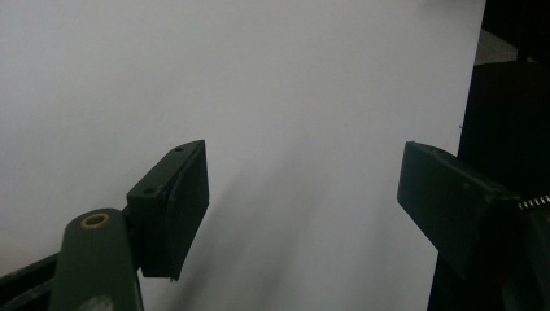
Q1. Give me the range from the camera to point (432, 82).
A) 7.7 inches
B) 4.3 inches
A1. A

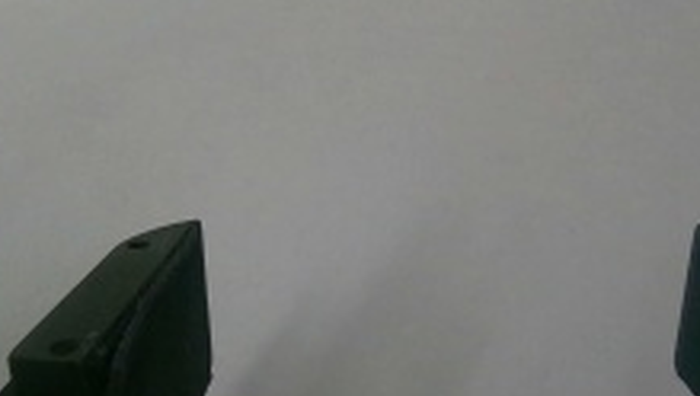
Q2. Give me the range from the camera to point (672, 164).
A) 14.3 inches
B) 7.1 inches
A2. B

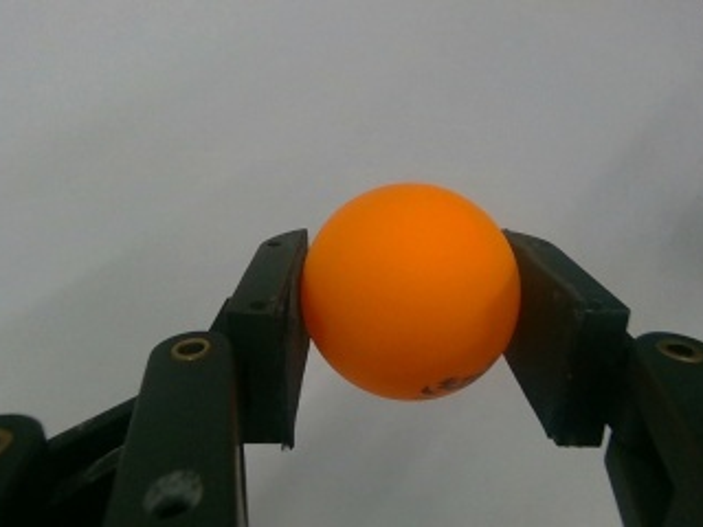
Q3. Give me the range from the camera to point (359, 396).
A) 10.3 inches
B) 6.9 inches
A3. B

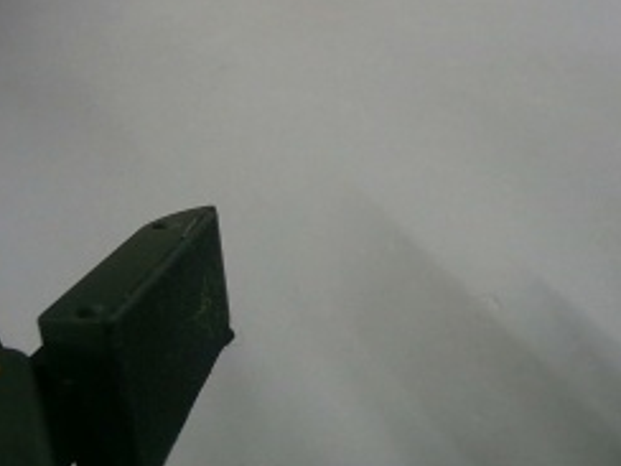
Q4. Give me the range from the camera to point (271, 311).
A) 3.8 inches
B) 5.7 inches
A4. B

